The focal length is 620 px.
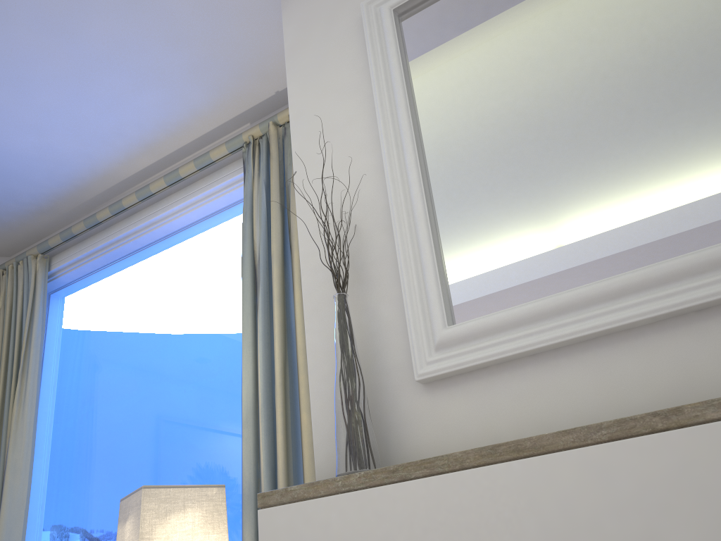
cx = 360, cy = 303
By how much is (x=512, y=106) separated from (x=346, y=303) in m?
0.49

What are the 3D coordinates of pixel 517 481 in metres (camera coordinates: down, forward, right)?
(0.25, 0.89, 0.22)

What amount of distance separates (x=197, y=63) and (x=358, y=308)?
1153 millimetres

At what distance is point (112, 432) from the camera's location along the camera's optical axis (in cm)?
225

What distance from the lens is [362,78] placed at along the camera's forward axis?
145cm

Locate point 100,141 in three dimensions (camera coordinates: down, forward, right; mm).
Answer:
(-583, 2232, -931)

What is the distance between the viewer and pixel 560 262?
1.05m

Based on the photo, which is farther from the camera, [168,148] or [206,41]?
[168,148]

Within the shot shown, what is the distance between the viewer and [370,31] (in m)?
1.44

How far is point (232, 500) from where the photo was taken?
6.13 feet

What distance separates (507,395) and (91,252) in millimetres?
2037

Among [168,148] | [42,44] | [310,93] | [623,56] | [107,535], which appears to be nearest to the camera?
[623,56]

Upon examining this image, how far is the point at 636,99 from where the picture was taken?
1064mm

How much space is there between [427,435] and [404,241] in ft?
1.23

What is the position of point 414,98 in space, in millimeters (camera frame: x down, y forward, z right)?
(-437, 1329, 115)

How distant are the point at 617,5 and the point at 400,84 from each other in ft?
1.42

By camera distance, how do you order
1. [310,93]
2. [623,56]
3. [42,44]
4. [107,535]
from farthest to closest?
1. [107,535]
2. [42,44]
3. [310,93]
4. [623,56]

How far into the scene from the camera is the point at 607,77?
1106 millimetres

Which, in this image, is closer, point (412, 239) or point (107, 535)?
point (412, 239)

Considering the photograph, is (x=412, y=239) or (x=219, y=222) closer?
(x=412, y=239)

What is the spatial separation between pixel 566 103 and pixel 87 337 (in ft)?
6.79

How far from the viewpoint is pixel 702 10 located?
1.05 m

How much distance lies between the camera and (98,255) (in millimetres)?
2532
